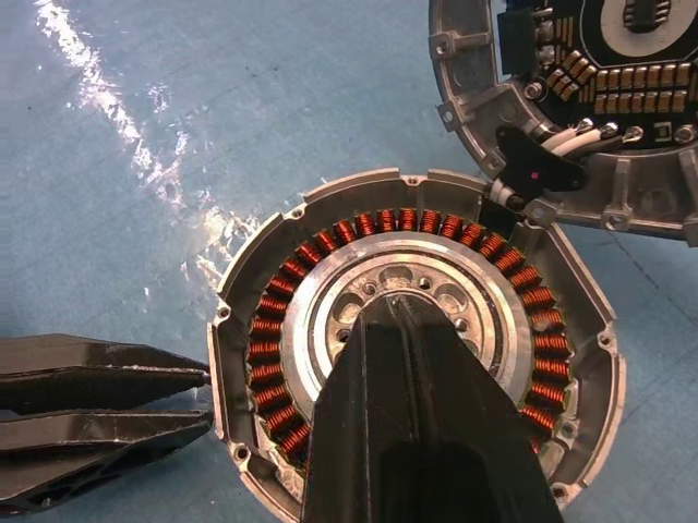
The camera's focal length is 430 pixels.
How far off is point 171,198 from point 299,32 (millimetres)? Somewhere around 116 millimetres.
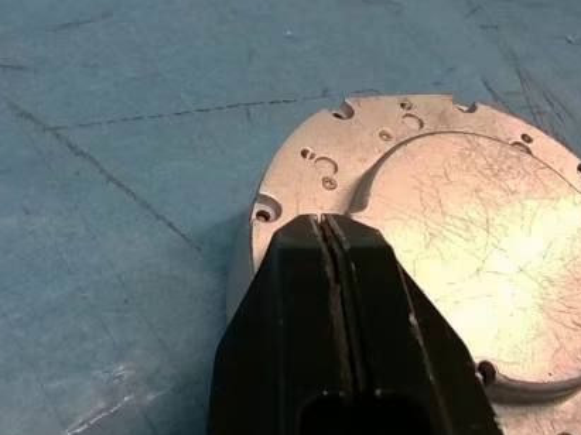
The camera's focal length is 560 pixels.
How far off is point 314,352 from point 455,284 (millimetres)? Somewhere around 51 millimetres.
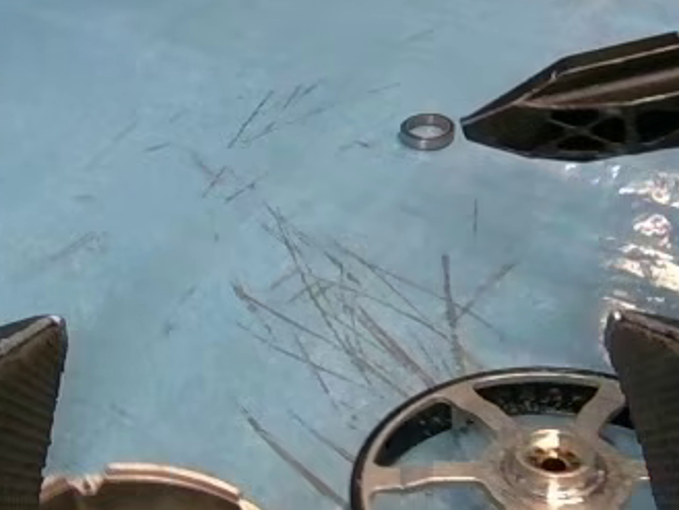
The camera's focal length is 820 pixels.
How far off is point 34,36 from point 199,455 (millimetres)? Somewhere around 266 millimetres.
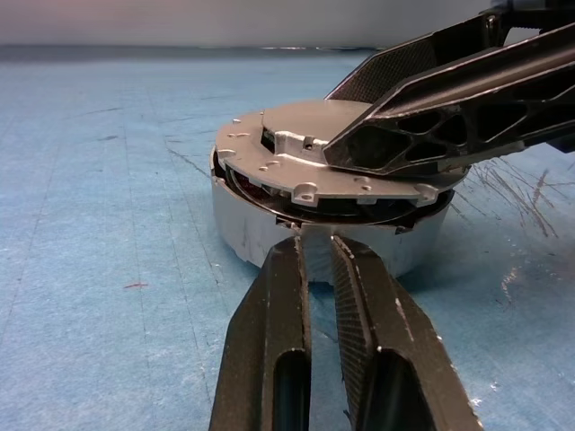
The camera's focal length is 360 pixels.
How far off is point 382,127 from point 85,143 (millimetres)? Somewhere around 207 millimetres.
